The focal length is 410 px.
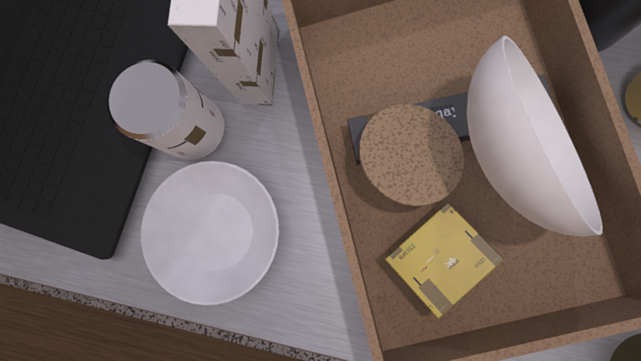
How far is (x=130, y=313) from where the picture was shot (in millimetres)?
1196

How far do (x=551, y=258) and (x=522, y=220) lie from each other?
4.5 cm

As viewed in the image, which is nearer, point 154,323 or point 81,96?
point 81,96

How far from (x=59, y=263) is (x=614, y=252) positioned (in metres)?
0.590

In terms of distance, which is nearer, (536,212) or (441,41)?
(536,212)

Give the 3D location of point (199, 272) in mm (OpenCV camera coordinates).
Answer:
(-131, 99, 444)

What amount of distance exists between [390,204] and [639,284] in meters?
0.237

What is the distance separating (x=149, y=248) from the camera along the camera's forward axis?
438 millimetres

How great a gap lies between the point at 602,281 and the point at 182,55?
507mm

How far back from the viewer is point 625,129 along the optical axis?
0.353m

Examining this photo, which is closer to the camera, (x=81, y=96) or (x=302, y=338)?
(x=302, y=338)

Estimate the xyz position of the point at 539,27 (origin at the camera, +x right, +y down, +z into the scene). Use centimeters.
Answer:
(22.9, -16.0, 43.0)

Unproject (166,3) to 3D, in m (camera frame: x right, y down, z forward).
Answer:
(-0.182, -0.208, 0.484)

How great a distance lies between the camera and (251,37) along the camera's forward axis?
373 mm

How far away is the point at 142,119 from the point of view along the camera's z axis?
0.362m

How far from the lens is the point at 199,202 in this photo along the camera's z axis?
457 mm

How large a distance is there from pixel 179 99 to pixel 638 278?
445 mm

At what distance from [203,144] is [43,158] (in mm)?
201

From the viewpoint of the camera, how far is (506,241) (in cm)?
41.9

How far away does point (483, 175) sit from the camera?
0.430 m

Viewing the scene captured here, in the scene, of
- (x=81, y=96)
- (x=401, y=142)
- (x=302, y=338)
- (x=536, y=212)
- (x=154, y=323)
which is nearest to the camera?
(x=536, y=212)

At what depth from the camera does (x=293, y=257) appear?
1.451 feet

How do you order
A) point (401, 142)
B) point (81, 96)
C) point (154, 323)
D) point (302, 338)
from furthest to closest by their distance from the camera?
point (154, 323), point (81, 96), point (302, 338), point (401, 142)
